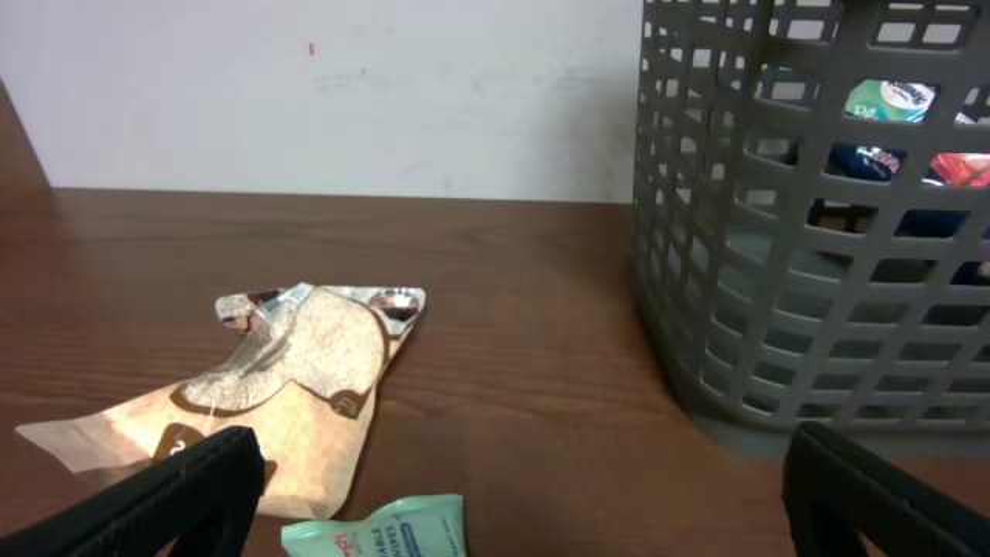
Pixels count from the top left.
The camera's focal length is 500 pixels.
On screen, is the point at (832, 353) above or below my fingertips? The point at (832, 353) appears above the fingertips in the camera image.
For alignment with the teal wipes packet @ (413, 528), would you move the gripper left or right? left
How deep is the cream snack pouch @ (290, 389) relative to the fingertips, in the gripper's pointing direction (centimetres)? Looks like 17.7 cm.
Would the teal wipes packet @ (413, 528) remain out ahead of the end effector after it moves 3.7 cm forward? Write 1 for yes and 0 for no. 1
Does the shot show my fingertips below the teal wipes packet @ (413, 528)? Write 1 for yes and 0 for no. 0.
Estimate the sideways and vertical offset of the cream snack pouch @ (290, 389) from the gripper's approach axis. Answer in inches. You'd move 5.1 in left and 4.9 in down.
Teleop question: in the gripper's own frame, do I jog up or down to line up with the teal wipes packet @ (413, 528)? Move down.
